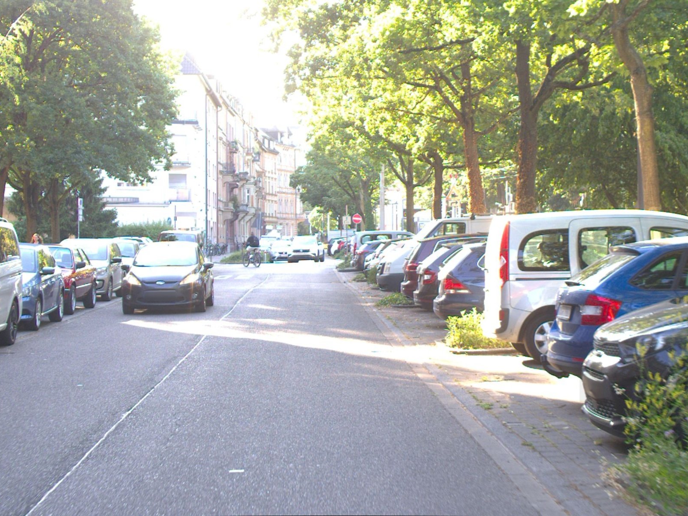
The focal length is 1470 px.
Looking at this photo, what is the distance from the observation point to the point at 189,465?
32.8ft

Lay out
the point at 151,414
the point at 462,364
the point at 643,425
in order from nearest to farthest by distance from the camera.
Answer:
the point at 643,425
the point at 151,414
the point at 462,364

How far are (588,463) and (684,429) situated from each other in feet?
4.05

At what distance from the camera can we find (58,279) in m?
25.9

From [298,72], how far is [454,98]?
200 inches

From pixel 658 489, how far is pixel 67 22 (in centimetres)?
4692

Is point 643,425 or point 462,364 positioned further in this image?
point 462,364

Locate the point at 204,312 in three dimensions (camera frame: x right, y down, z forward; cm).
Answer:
(-279, 109, 2942)

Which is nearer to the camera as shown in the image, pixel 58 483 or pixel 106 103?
pixel 58 483

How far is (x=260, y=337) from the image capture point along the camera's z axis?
22537 millimetres

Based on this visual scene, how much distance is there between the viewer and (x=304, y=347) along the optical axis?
2101 cm

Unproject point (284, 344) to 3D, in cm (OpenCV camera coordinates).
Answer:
(-86, 124, 2125)

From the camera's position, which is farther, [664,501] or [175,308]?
[175,308]

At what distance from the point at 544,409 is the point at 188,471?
444 cm

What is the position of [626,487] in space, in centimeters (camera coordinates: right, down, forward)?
(163, 132, 854)

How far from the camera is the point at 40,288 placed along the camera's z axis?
2482 centimetres

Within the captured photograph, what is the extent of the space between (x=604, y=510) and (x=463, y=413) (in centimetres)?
492

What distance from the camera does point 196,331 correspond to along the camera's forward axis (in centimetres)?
2386

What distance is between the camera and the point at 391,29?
3404 centimetres

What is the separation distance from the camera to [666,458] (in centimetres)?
846

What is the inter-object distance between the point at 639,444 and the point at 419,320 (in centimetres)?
1845

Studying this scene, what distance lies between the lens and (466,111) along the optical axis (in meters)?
42.8

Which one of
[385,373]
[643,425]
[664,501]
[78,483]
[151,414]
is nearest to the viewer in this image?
[664,501]
